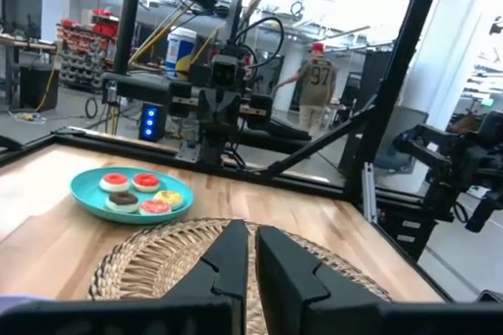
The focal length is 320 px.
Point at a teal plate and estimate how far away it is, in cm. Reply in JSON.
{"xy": [95, 206], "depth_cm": 37.3}
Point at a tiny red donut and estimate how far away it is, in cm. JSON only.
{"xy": [140, 180], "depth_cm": 47.3}
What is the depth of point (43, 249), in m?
0.318
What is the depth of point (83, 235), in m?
0.349
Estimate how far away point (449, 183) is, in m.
0.509
